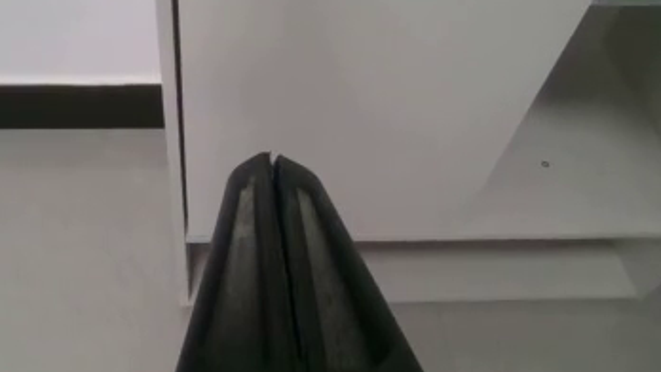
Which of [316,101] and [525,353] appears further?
[525,353]

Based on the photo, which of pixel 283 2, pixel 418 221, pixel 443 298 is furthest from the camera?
pixel 443 298

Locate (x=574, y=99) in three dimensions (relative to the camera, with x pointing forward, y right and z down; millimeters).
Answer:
(597, 212, -76)

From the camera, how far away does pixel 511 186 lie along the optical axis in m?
0.53

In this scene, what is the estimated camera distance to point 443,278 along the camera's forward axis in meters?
0.60

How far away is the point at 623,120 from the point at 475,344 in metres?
0.23

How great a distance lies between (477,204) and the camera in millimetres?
517

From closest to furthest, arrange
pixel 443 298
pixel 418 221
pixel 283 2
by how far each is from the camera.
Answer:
pixel 283 2 → pixel 418 221 → pixel 443 298

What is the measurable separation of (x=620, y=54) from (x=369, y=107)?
1.165 feet

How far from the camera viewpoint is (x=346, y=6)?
0.32 metres

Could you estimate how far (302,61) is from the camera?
33.8cm

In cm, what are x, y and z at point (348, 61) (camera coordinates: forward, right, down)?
(34.5, 0.8, -6.7)

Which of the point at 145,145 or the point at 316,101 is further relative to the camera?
the point at 145,145

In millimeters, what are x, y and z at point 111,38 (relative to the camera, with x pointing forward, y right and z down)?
(572, -212, -142)

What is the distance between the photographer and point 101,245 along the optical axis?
56.5cm

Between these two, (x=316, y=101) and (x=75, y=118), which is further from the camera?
(x=75, y=118)

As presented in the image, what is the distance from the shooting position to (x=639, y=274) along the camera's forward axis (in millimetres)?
615

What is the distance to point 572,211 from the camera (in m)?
0.53

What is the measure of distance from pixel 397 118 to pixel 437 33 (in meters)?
0.06

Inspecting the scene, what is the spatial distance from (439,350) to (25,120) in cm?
47.5

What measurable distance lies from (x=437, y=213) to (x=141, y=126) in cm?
34.3

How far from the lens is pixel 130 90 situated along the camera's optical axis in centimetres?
61.4

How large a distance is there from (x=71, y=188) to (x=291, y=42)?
370mm
